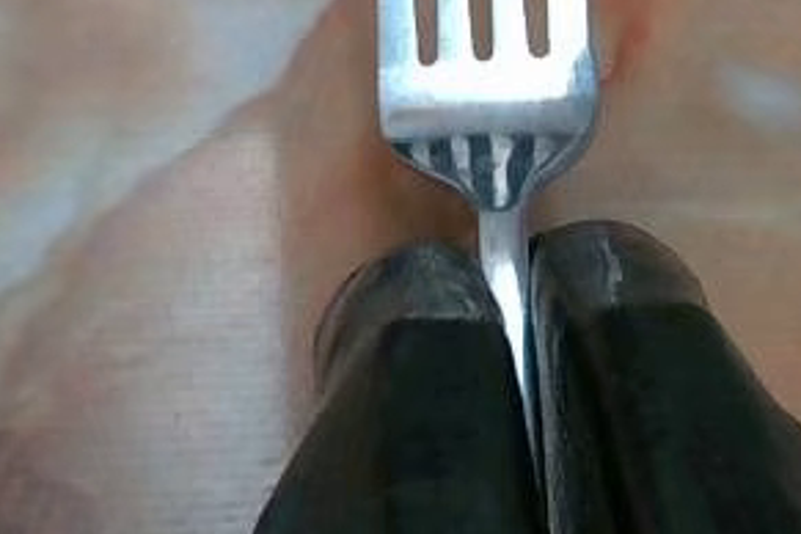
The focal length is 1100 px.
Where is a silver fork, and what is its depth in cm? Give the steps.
Pixel: (496, 122)
Opposite edges: (378, 90), (595, 90)
Apparent span = 595 − 378 = 217 px
True span ≈ 2.5 cm
Depth = focal length × true span / apparent span = 1100 × 2.5 / 217 = 12.7 cm
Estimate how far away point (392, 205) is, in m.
0.134
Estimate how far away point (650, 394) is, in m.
0.070
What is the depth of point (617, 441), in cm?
6.8
